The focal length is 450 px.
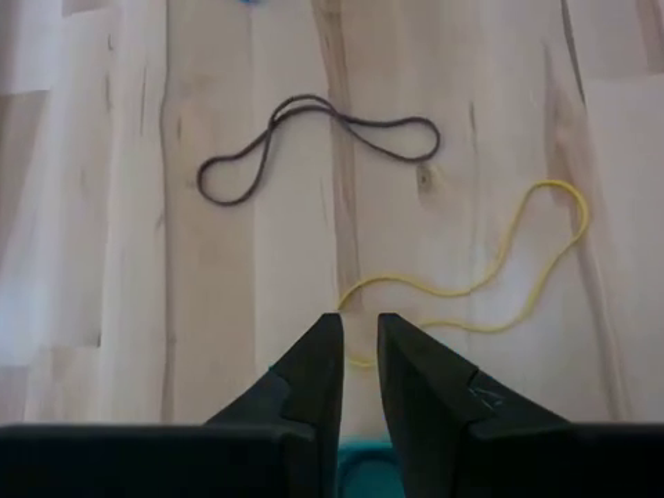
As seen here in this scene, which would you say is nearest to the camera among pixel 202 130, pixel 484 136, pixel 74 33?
pixel 484 136

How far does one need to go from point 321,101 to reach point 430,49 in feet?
0.219

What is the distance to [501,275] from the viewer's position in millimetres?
219

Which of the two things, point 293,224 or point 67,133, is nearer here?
point 293,224

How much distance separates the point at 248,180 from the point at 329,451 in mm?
194

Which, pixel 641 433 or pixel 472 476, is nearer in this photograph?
pixel 641 433

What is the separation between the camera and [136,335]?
0.237m

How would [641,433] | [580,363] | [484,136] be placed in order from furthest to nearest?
1. [484,136]
2. [580,363]
3. [641,433]

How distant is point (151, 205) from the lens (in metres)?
0.252

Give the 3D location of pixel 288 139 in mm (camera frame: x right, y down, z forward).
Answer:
(-24, -61, 249)

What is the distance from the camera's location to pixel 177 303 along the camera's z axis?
23.8 centimetres

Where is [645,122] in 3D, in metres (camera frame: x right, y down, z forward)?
(0.155, -0.063, 0.225)

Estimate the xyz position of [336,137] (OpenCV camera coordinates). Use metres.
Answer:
(0.002, -0.061, 0.245)

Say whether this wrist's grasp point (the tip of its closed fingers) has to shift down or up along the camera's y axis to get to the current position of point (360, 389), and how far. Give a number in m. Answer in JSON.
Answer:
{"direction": "down", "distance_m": 0.048}

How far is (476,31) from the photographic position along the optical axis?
24.7 cm

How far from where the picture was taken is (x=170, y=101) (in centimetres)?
26.4

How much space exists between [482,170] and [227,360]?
0.162 metres

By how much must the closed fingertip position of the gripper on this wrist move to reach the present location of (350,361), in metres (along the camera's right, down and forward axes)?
(0.002, 0.035, 0.110)

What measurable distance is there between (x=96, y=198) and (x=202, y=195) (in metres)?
0.066

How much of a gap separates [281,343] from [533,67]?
0.641ft

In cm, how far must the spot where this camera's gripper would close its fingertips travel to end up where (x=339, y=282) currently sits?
11.9

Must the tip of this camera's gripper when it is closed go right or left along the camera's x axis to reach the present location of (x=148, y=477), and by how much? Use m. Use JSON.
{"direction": "left", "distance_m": 0.022}

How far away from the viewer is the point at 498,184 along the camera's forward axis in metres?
0.228

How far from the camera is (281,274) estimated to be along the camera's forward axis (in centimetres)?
23.3

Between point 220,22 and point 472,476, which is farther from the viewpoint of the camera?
point 220,22

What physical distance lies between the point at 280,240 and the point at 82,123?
149 mm

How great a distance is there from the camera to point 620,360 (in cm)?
20.4
